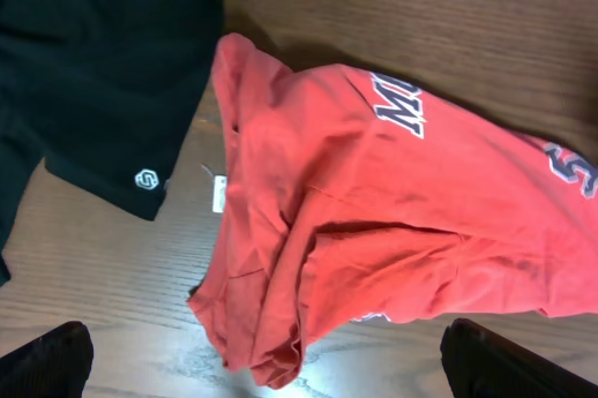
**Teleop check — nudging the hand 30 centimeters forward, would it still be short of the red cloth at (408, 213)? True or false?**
False

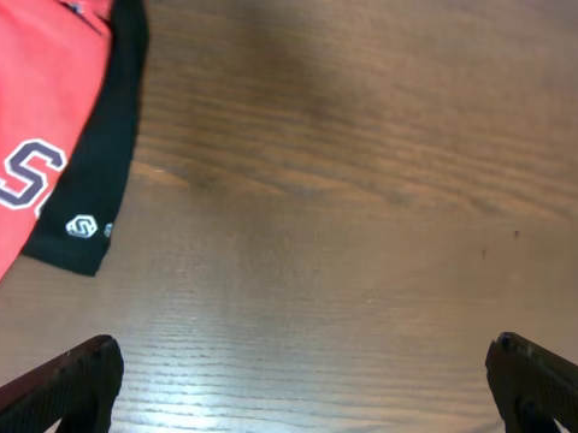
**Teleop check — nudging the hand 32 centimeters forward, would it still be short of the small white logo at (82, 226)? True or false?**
False

